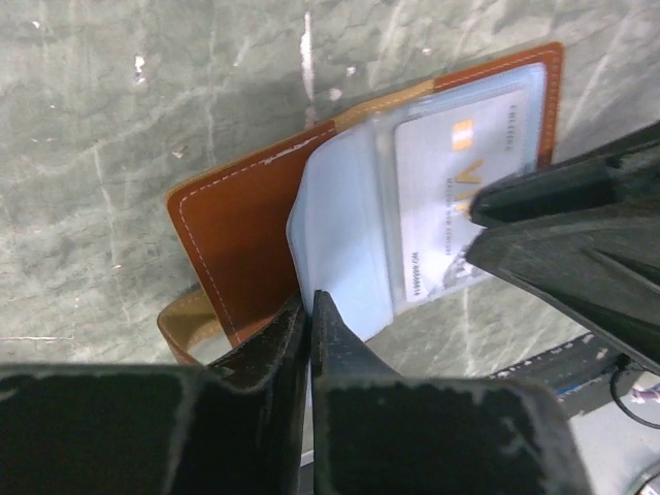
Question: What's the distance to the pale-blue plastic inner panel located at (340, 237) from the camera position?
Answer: ~14.2 centimetres

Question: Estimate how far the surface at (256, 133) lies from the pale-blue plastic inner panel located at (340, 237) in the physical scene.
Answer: ~4.5 centimetres

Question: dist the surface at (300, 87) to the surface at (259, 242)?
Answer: ~5.3 centimetres

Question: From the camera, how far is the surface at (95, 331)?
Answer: ~14.2 centimetres

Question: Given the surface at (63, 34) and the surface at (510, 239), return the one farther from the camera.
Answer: the surface at (510, 239)

